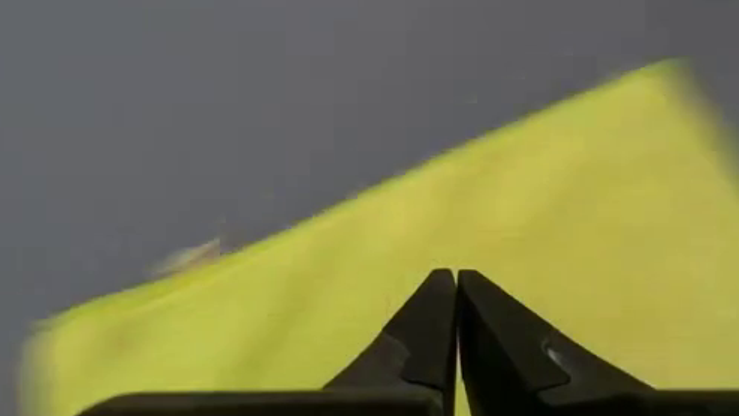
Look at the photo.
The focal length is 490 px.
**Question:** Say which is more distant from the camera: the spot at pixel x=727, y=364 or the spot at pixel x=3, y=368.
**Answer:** My answer is the spot at pixel x=3, y=368.

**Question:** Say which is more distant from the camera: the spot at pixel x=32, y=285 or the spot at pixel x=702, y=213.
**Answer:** My answer is the spot at pixel x=32, y=285.

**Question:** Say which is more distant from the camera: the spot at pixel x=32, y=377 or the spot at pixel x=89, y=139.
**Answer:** My answer is the spot at pixel x=89, y=139.

